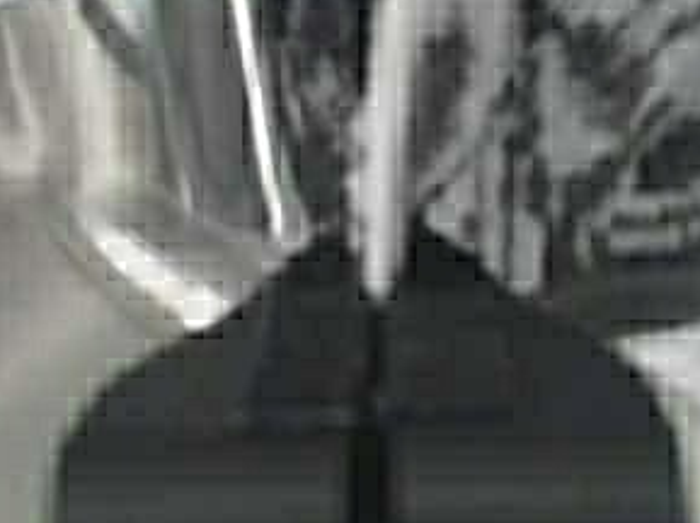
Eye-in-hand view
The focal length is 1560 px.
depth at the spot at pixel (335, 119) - 18.2 cm
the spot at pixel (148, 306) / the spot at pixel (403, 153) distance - 32.6 cm
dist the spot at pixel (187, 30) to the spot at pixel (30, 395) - 35.8 cm
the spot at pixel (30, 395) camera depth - 51.9 cm
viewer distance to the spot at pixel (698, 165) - 21.8 cm
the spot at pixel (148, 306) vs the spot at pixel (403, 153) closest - The spot at pixel (403, 153)
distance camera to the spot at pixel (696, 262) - 23.3 cm
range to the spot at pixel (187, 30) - 17.8 cm
